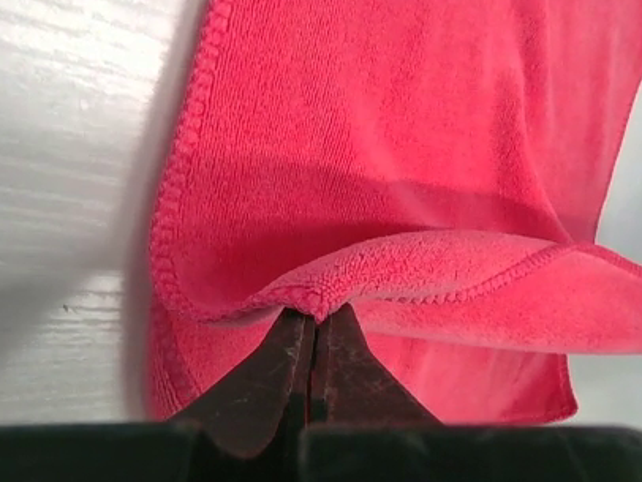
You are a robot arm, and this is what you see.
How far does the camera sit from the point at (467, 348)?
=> 10.8 in
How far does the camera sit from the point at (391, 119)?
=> 8.2 in
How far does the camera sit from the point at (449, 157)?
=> 9.3 in
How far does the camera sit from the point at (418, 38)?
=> 8.3 in
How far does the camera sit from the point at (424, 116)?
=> 8.7 in
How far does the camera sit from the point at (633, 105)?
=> 14.6 in
